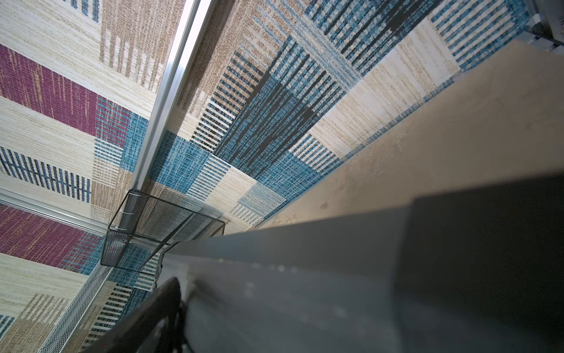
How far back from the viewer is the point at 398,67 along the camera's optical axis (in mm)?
341

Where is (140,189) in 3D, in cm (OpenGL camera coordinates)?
(-41.1, -4.1, -59.0)

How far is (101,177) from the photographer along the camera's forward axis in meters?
0.60

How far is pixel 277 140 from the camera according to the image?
0.47 m

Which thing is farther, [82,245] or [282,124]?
[82,245]

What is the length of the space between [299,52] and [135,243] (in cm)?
97.1

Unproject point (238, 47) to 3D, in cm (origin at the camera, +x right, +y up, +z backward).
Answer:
(-7.1, 20.5, -34.3)

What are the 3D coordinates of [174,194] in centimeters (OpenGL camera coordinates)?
(-34.5, -5.9, -65.7)

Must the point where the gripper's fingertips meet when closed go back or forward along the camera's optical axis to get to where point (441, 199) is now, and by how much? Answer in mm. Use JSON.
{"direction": "back", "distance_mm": 36}

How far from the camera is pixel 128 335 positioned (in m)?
0.06

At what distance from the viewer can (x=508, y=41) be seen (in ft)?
0.98

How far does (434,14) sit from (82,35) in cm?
56.3

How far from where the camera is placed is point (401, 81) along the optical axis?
0.35 metres

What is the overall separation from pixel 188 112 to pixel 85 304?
2.486ft

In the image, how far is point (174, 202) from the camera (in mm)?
689

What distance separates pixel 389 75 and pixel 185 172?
545mm

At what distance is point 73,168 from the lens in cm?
58.1

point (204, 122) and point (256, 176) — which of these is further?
point (256, 176)

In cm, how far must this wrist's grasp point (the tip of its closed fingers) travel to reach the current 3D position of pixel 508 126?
33.3

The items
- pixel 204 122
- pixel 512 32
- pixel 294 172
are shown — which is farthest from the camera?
pixel 294 172

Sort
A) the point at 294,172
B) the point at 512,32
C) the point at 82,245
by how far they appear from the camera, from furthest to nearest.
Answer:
the point at 82,245
the point at 294,172
the point at 512,32

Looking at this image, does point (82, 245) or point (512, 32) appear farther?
point (82, 245)

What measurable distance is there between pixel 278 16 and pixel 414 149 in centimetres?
29.6

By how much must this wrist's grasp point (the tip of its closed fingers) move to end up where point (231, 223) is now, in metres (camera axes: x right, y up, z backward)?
(-0.180, -0.118, -0.654)

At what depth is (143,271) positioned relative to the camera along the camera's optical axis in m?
0.84

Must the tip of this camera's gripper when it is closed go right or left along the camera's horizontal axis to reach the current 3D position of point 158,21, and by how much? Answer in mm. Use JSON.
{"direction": "left", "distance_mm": 196}

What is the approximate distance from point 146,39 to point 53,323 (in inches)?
34.75
